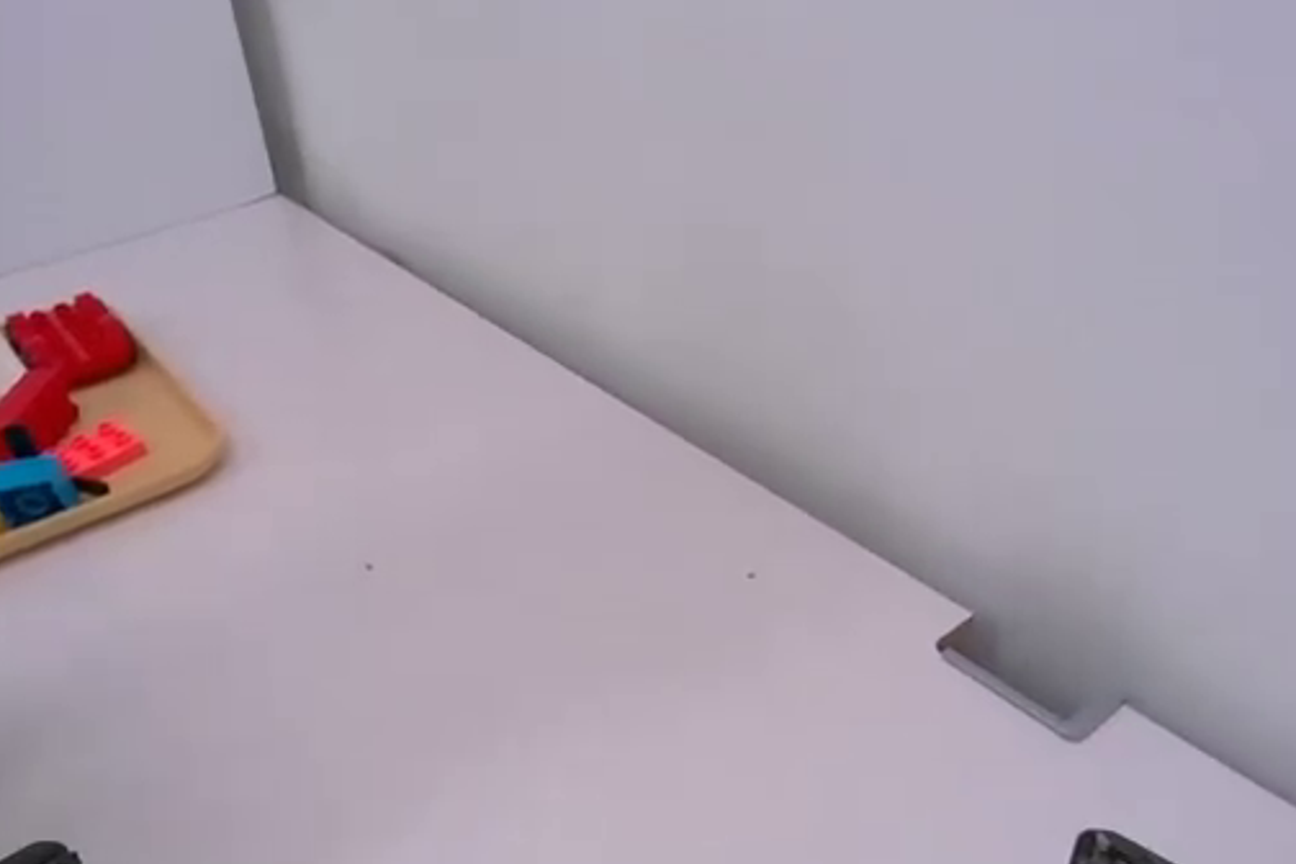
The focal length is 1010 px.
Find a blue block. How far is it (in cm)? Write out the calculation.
Position in the image: (32, 487)
Opposite edges: (22, 459), (42, 518)
Apparent span = sqrt((42 - 22)^2 + (518 - 459)^2) = 62 px
True span ≈ 3.0 cm
Distance from the camera = focal length * true span / apparent span = 1010 * 3.0 / 62 = 48.9 cm
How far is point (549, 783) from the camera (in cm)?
36.4
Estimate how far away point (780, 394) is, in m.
0.501
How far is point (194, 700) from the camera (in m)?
0.409
